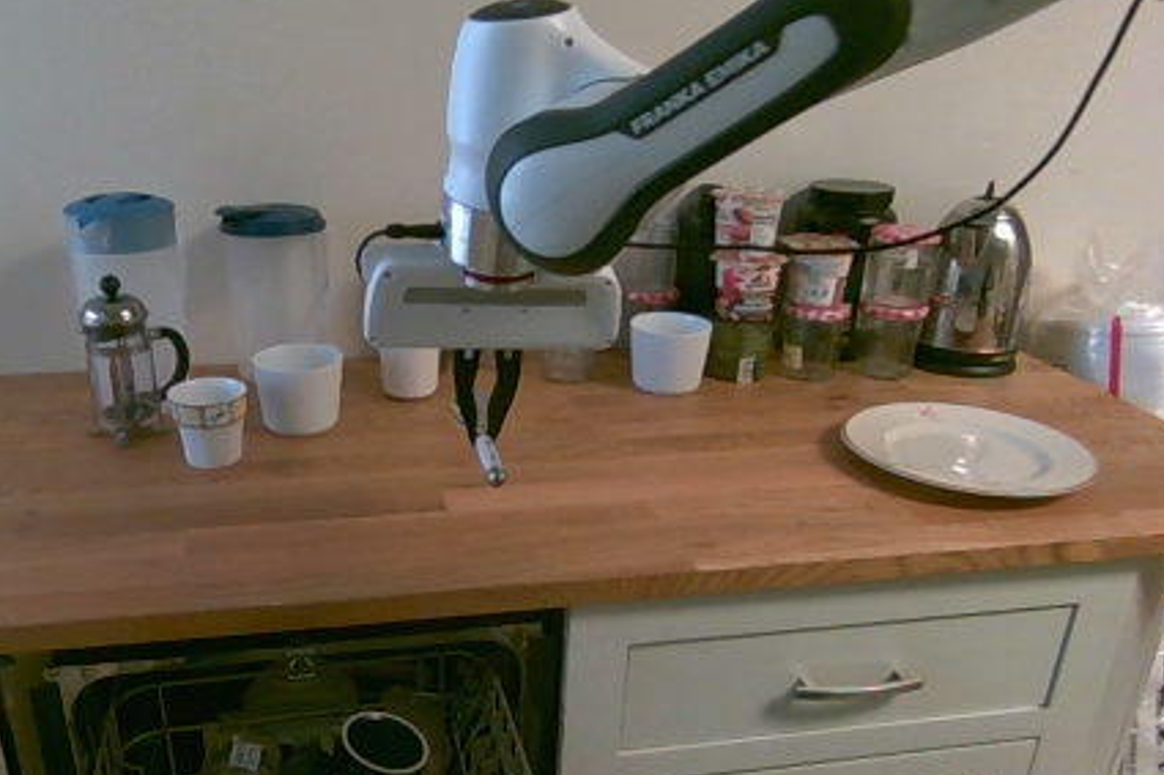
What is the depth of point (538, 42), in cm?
71.7
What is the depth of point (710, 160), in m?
0.617
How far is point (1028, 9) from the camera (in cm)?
56.9
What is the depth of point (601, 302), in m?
0.855
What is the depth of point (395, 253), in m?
0.839
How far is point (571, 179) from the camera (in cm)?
64.6
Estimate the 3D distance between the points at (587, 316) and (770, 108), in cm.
29.1
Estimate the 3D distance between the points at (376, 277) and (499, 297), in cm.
9.7
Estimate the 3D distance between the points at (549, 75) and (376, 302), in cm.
21.5
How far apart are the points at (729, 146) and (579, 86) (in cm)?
15.7
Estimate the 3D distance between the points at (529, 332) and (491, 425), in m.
0.098
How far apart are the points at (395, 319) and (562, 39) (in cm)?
24.2
